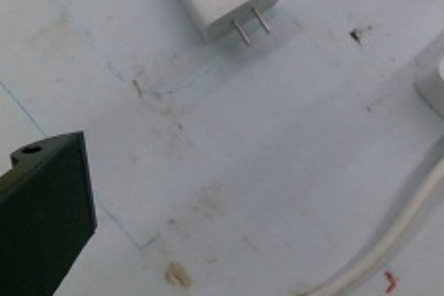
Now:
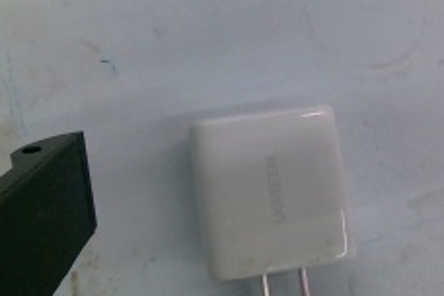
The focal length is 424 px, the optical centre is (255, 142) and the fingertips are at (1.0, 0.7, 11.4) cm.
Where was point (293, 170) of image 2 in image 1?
out of view
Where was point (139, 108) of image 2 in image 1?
out of view
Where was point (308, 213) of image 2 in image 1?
out of view
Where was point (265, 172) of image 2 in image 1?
out of view
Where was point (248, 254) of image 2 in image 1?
[217, 5]
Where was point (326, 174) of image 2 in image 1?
out of view
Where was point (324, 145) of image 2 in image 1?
out of view
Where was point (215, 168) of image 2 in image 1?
out of view
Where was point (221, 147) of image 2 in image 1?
out of view
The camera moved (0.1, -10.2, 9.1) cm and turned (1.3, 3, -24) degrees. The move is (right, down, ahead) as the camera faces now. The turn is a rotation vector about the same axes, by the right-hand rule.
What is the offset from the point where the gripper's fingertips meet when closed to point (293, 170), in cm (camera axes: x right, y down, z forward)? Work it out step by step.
Match in image 1: out of view, so can't triangulate
Estimated depth ≈ 12.9 cm
Right of the camera = (x - centre x) · depth / focal length = (293 - 255) · 12.9 / 424 = 1.2 cm
Down from the camera = (y - centre y) · depth / focal length = (170 - 142) · 12.9 / 424 = 0.9 cm
From the fingertips = (right, down, depth) - fingertips = (1.2, 0.9, 12.9) - (1.0, 0.7, 11.4) = (0.2, 0.2, 1.5) cm
Between the fingers? maybe
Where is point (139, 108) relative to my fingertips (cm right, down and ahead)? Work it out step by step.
Match in image 1: out of view, so can't triangulate
Estimated depth ≈ 15.4 cm
Right of the camera = (x - centre x) · depth / focal length = (139 - 255) · 15.4 / 424 = -4.2 cm
Down from the camera = (y - centre y) · depth / focal length = (108 - 142) · 15.4 / 424 = -1.2 cm
From the fingertips = (right, down, depth) - fingertips = (-4.2, -1.2, 15.4) - (1.0, 0.7, 11.4) = (-5.2, -1.9, 4.0) cm
Between the fingers? no
